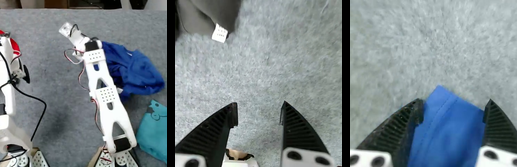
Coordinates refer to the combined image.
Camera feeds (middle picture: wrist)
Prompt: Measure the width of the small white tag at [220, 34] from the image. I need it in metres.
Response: 0.014m

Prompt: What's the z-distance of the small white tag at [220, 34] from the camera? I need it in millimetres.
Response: 151mm

